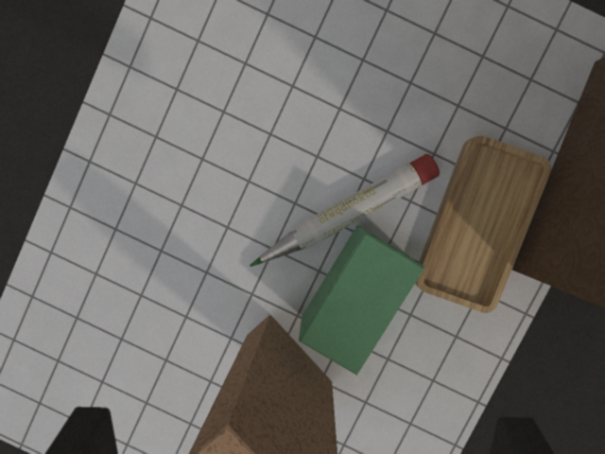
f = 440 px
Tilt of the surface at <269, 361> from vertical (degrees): 0°
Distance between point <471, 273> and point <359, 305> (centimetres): 9 centimeters
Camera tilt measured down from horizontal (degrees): 85°
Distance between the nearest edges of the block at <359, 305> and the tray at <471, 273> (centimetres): 1 centimeter
